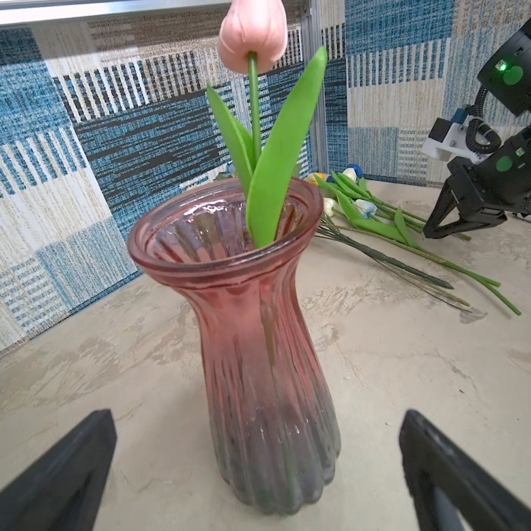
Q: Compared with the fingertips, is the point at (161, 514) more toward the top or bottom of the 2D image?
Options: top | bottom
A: bottom
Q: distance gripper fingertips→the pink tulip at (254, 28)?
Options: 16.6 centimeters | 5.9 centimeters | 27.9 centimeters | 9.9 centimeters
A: 16.6 centimeters
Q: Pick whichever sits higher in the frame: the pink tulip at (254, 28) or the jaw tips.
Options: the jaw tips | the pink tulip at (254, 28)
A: the pink tulip at (254, 28)
